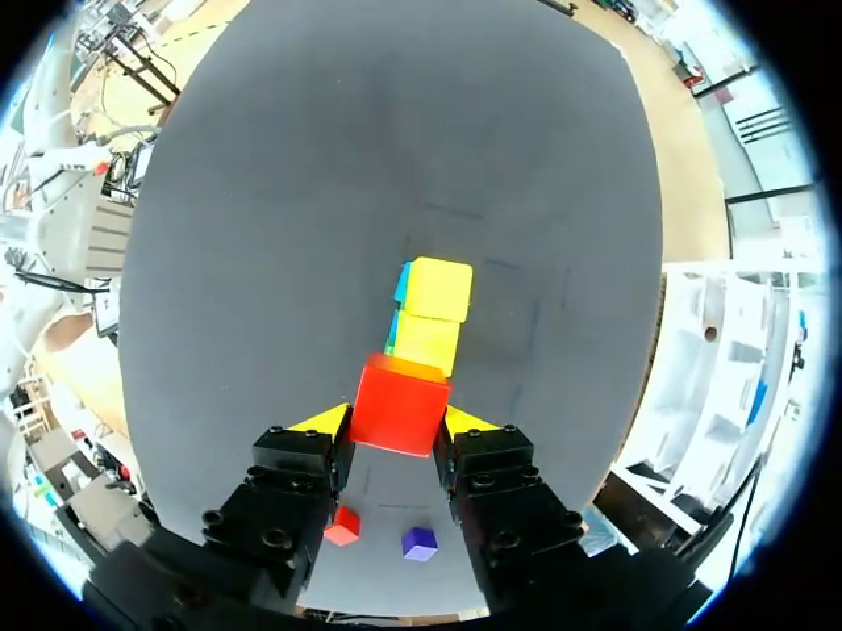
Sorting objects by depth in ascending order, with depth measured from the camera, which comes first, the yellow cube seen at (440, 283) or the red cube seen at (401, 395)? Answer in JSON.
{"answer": "the red cube"}
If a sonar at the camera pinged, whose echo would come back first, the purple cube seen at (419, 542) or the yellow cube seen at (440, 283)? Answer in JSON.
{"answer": "the yellow cube"}
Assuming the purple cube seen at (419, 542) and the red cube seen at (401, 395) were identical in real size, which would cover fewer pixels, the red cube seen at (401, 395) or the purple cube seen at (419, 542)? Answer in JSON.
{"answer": "the purple cube"}
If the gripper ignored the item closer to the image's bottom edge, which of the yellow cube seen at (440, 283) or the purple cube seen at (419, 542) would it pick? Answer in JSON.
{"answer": "the yellow cube"}
